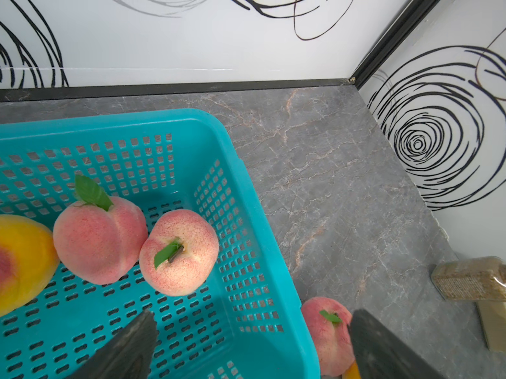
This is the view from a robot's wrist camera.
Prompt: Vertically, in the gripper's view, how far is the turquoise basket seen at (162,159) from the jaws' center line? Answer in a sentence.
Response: In the wrist view, the vertical jog that puts the tool tip in line with the turquoise basket is 14 millimeters up.

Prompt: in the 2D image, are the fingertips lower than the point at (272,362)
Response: No.

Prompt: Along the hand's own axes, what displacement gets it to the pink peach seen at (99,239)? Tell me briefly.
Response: Shift 124 millimeters left, 21 millimeters down and 81 millimeters forward.

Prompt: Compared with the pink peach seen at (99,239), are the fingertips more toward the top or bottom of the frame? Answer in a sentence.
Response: The fingertips are closer to the bottom edge than the pink peach seen at (99,239).

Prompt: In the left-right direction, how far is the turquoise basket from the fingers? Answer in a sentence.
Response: The off-center distance of the turquoise basket from the gripper centerline is 98 millimeters left.

